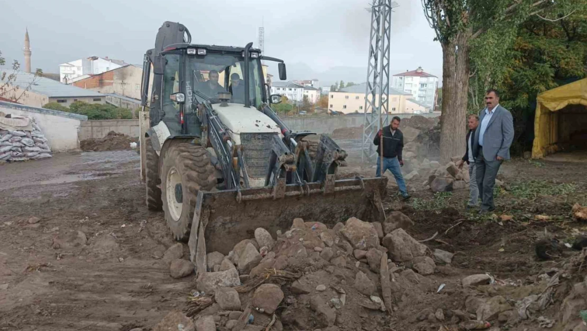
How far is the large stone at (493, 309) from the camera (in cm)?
393.8
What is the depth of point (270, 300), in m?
4.305
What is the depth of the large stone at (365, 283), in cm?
464.1
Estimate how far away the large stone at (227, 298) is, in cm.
440.2
